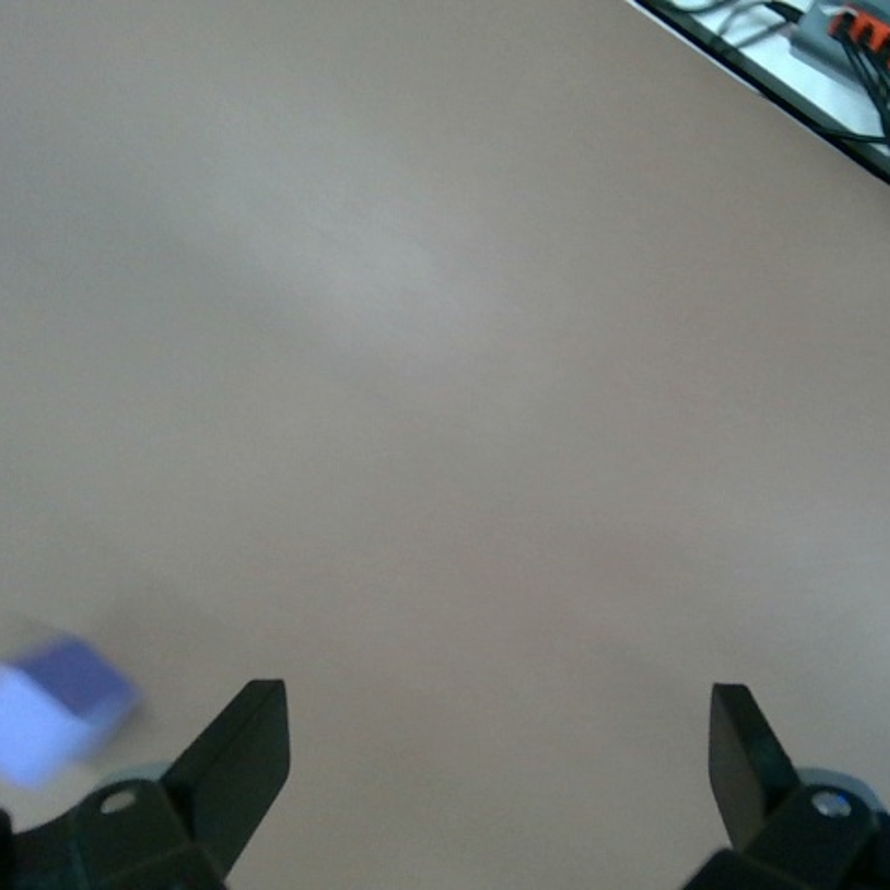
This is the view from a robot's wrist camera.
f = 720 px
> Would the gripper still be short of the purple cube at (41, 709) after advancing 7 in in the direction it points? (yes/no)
Yes.
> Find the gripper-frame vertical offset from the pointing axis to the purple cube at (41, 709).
4.9 in down.
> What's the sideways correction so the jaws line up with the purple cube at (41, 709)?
12.1 in left.
